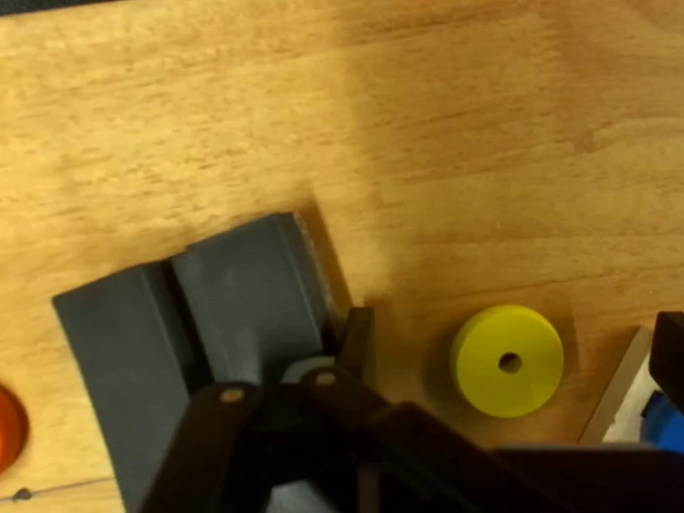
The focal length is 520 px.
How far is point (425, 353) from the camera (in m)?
0.176
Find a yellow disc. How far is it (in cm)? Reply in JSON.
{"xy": [506, 360], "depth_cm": 17.6}
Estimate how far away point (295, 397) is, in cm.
11.4
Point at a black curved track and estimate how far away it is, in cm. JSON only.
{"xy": [244, 306], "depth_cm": 14.5}
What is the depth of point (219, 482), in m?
0.084
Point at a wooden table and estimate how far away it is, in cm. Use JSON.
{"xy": [530, 142], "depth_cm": 16.9}
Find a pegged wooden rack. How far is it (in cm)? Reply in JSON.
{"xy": [628, 422], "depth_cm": 17.1}
